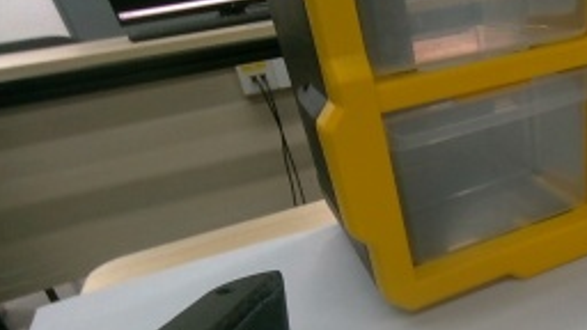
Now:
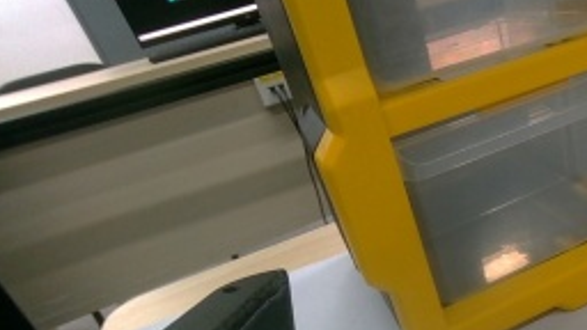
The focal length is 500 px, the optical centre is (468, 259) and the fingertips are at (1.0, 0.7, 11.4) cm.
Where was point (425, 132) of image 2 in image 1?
[409, 111]
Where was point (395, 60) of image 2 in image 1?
[389, 50]
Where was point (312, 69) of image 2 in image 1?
[321, 49]
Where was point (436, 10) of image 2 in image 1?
[425, 14]
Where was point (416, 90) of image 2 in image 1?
[404, 76]
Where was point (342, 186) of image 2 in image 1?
[338, 148]
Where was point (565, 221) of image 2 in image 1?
[522, 204]
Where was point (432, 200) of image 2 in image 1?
[411, 171]
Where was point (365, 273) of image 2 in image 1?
[348, 226]
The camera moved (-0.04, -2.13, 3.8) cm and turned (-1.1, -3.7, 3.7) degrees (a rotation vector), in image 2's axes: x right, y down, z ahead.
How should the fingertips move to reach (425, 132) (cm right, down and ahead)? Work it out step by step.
Match in image 1: (409, 111)
Lens distortion: small
Corrected for the turn = (409, 111) rotated by (1.1, 3.7, -3.7) degrees = (432, 105)
Parallax in y = 105 − 132 = -27 px
Pixels from centre = 105 − 259 = -154 px
Depth = (focal length × move down − pixels from centre × move ahead) ÷ parallax = (500 × (-2.13) − (-154) × 3.8) ÷ (-27) = (-1065 − (-585.2)) ÷ (-27) = -479.8 ÷ (-27) = 17.8 cm
Right of the camera = (x − centre x) × depth ÷ focal length = (425 − 468) × 17.8 ÷ 500 = -1.5 cm
Down from the camera = (y − centre y) × depth ÷ focal length = (132 − 259) × 17.8 ÷ 500 = -4.5 cm
Offset = (right, down, depth) − fingertips = (-1.5, -4.5, 17.8) − (1.0, 0.7, 11.4) = (-2.5, -5.2, 6.4) cm
Between the fingers? no
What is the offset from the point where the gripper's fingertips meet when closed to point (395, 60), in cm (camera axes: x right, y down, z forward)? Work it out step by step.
Match in image 1: (389, 50)
Lens distortion: small
Corrected for the turn = (389, 50) rotated by (1.1, 3.7, -3.7) degrees = (408, 45)
Parallax in y = 45 − 60 = -15 px
Pixels from centre = 45 − 259 = -214 px
Depth = (focal length × move down − pixels from centre × move ahead) ÷ parallax = (500 × (-2.13) − (-214) × 3.8) ÷ (-15) = (-1065 − (-813.2)) ÷ (-15) = -251.8 ÷ (-15) = 16.8 cm
Right of the camera = (x − centre x) × depth ÷ focal length = (395 − 468) × 16.8 ÷ 500 = -2.5 cm
Down from the camera = (y − centre y) × depth ÷ focal length = (60 − 259) × 16.8 ÷ 500 = -6.7 cm
Offset = (right, down, depth) − fingertips = (-2.5, -6.7, 16.8) − (1.0, 0.7, 11.4) = (-3.5, -7.4, 5.4) cm
Between the fingers? no
